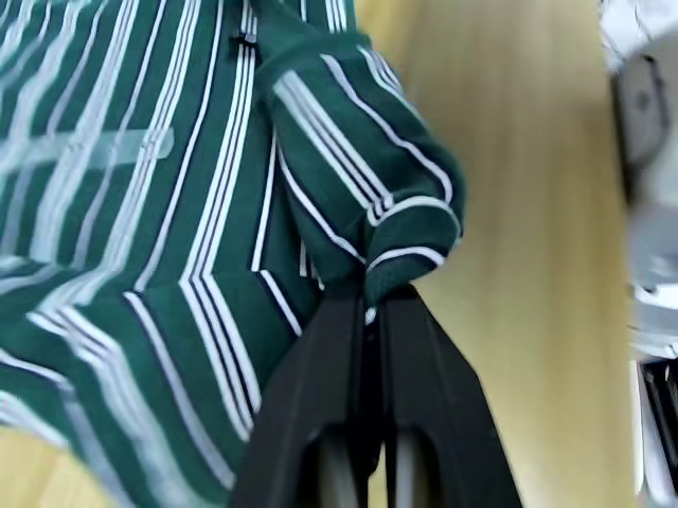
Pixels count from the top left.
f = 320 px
Report the depth value at the spot at pixel (251,210). Answer in cm. Digits only. -> 13.3
How much farther from the viewer is the spot at pixel (119,207) than the spot at pixel (248,464) (cm)? Digits only. -> 8.6
Please tell me the depth of the spot at pixel (107,166) as seen from the camera. Answer in cm. Digits only. -> 14.5
Which is at a greater distance from the camera, the spot at pixel (394,333) or the spot at pixel (18,44)? -> spot at pixel (18,44)
How far back from the lens is the spot at pixel (279,387) (cm)? Digits only. -> 6.1
What's the 3D distance the spot at pixel (251,210) to the spot at pixel (18,44) (cm)? Digits only. -> 18.1
